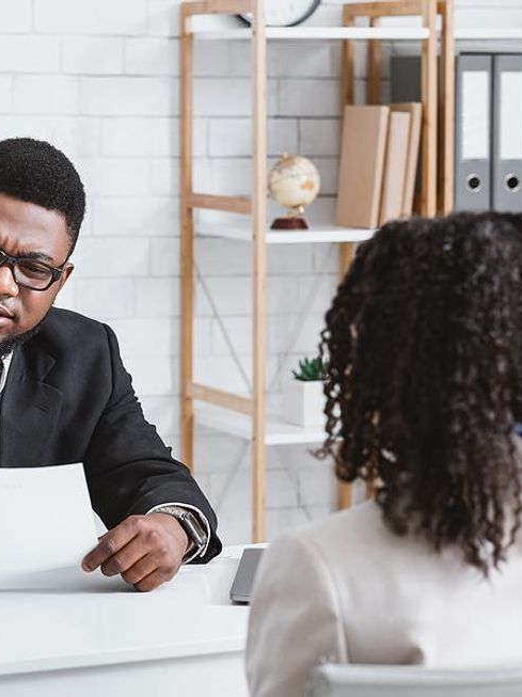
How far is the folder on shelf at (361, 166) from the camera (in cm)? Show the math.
Endpoints: (366, 105), (356, 228)
Actual size ≈ 28.4 cm
Size in the image = √((366 - 356)² + (228 - 105)²) = 123 px
Focal length ≈ 2530 px
Depth = focal length · actual size / size in the image = 2530 · 28.4 / 123 = 584.2 cm
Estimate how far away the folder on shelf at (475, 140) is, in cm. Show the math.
Endpoints: (474, 54), (472, 210)
Actual size ≈ 35.4 cm
Size in the image = √((474 - 472)² + (210 - 54)²) = 156 px
Depth = focal length · actual size / size in the image = 2530 · 35.4 / 156 = 574.1 cm
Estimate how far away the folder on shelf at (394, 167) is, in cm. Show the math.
Endpoints: (401, 111), (390, 221)
Actual size ≈ 24.9 cm
Size in the image = √((401 - 390)² + (221 - 111)²) = 111 px
Depth = focal length · actual size / size in the image = 2530 · 24.9 / 111 = 567.5 cm
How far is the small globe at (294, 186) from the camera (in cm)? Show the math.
Endpoints: (293, 154), (293, 210)
Actual size ≈ 12.7 cm
Size in the image = 210 - 154 = 56 px
Depth = focal length · actual size / size in the image = 2530 · 12.7 / 56 = 573.8 cm
